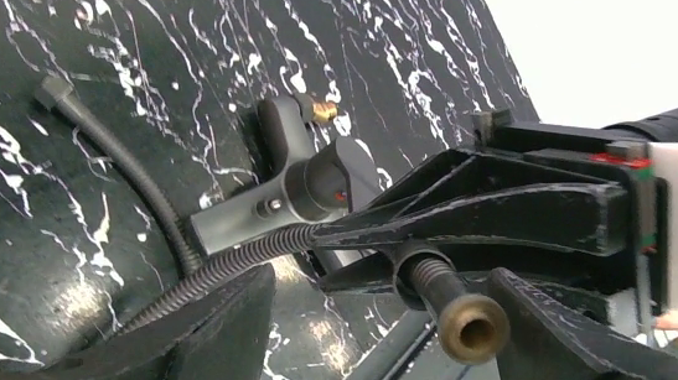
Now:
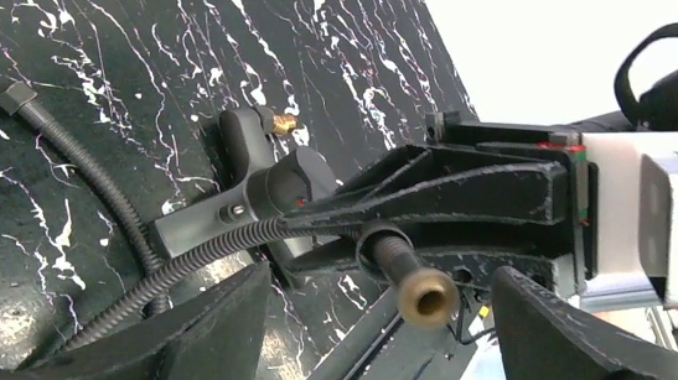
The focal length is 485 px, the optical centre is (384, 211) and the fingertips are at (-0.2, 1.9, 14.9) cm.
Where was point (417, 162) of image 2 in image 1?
[459, 172]
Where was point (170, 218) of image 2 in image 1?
[207, 213]
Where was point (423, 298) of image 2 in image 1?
[466, 328]
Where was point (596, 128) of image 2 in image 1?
out of view
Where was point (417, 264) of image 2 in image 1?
[459, 290]
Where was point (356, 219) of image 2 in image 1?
[387, 239]
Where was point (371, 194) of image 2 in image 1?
[405, 210]
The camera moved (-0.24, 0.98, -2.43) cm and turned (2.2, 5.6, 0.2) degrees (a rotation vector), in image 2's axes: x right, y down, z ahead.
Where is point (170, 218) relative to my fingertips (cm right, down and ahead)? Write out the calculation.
Same point in image 1: (207, 213)
Lens distortion: small
Without the rotation = (207, 213) rotated by (-2.2, -5.6, -0.2) degrees = (151, 233)
Parallax in x = 151 - 170 = -19 px
Pixels from centre = 151 - 384 = -233 px
Depth = (focal length * move right - pixels from centre * move ahead) / parallax = (485 * (-0.24) - (-233) * (-2.43)) / (-19) = (-116.4 - 566.19) / (-19) = -682.59 / (-19) = 35.9 cm
Right of the camera ~ -16.0 cm
Down from the camera ~ 0.5 cm
Offset = (right, down, depth) - fingertips = (-16.0, 0.5, 35.9) - (-0.2, 1.9, 14.9) = (-15.8, -1.4, 21.0) cm
Between the fingers? no
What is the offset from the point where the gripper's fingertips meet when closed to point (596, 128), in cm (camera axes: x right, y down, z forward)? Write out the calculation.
Same point in image 1: out of view, so can't triangulate
Estimated depth ~ 24.3 cm
Right of the camera = (x - centre x) * depth / focal length = (596 - 384) * 24.3 / 485 = 10.6 cm
Down from the camera = (y - centre y) * depth / focal length = (128 - 211) * 24.3 / 485 = -4.2 cm
Offset = (right, down, depth) - fingertips = (10.6, -4.2, 24.3) - (-0.2, 1.9, 14.9) = (10.8, -6.1, 9.4) cm
Between the fingers? no
